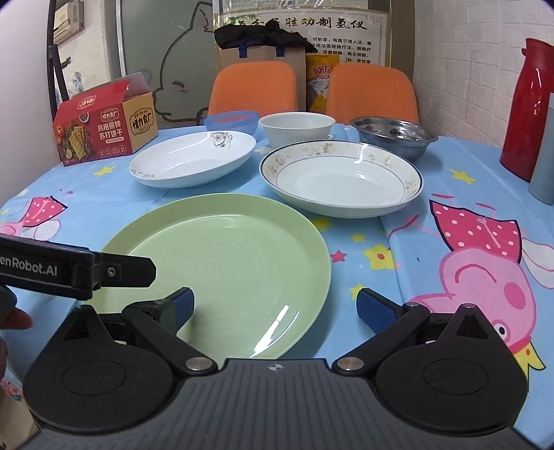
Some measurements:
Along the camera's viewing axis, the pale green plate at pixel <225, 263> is 19.2 centimeters out.
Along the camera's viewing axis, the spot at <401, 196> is 24.3 centimeters out.
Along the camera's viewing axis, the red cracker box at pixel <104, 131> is 40.4 centimeters out.
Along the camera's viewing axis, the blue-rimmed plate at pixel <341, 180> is 29.4 centimeters out.
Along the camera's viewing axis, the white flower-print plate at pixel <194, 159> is 37.4 centimeters out.
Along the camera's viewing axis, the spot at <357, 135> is 44.8 centimeters out.
